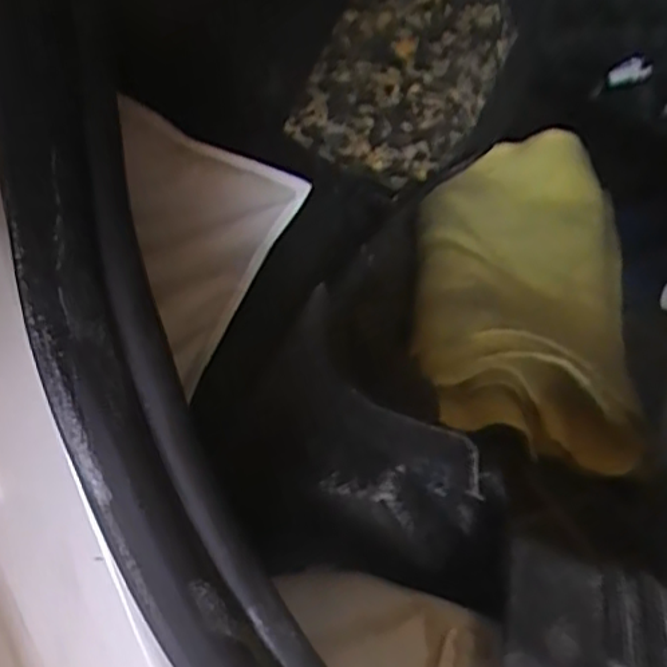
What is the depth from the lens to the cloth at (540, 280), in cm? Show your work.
Edges: (549, 128), (597, 474)
Physical size across the view ≈ 21.1 cm
Size in pixels = √((597 − 549)² + (474 − 128)²) = 349 px
Focal length ≈ 770 px
Distance = focal length × physical size / size in pixels = 770 × 21.1 / 349 = 46.6 cm
